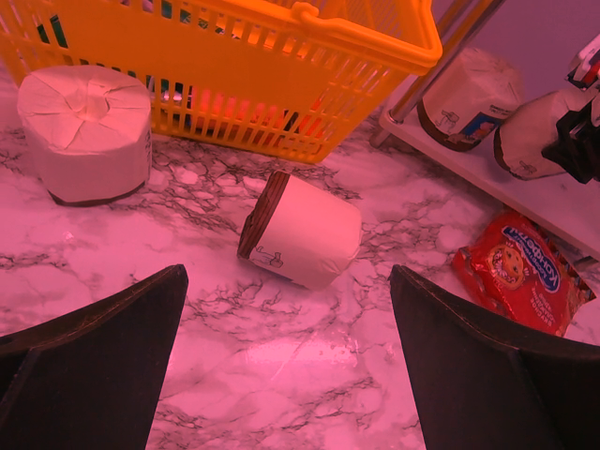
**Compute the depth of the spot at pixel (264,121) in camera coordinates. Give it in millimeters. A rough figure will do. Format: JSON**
{"result_mm": 461}

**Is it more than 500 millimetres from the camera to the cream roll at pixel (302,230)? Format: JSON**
{"result": false}

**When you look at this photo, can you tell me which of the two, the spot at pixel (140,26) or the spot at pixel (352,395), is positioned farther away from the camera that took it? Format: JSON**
{"result": "spot at pixel (352,395)"}

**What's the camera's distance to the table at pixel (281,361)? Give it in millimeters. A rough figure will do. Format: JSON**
{"result_mm": 415}

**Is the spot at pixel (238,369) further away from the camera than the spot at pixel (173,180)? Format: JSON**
{"result": false}

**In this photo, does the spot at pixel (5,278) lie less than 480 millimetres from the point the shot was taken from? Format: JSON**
{"result": true}

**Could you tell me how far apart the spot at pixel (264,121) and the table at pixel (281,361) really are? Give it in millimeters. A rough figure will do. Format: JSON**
{"result_mm": 290}

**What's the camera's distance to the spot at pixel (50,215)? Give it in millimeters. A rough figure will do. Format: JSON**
{"result_mm": 394}

